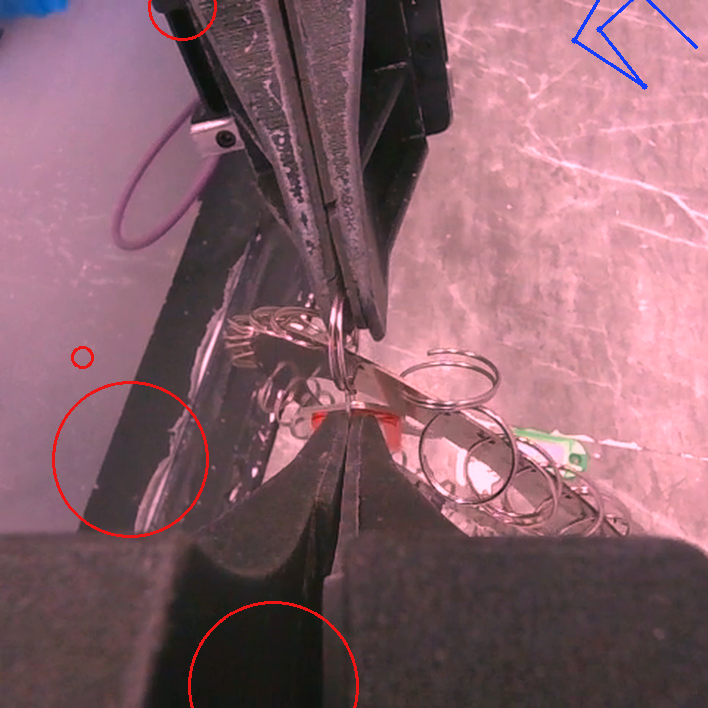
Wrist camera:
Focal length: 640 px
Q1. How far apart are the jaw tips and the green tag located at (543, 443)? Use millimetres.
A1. 233 millimetres.

